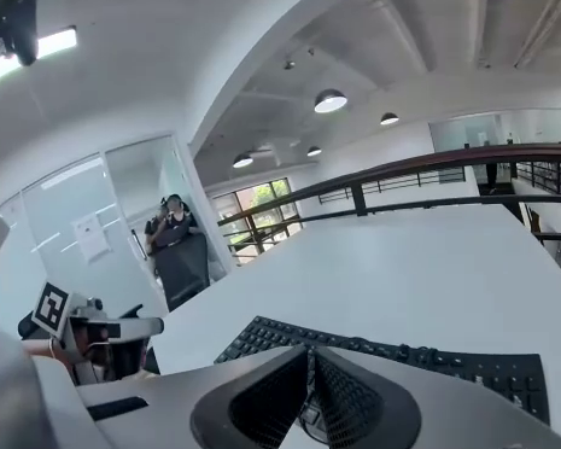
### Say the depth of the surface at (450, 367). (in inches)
3.7in.

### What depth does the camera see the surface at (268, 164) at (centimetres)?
Somewhere near 556.8cm.

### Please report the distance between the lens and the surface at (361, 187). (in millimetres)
Around 1027mm.

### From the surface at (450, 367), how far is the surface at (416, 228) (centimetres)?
It comes to 53.1cm.

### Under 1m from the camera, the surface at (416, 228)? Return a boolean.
True

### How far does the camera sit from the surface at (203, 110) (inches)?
Approximately 70.8in.

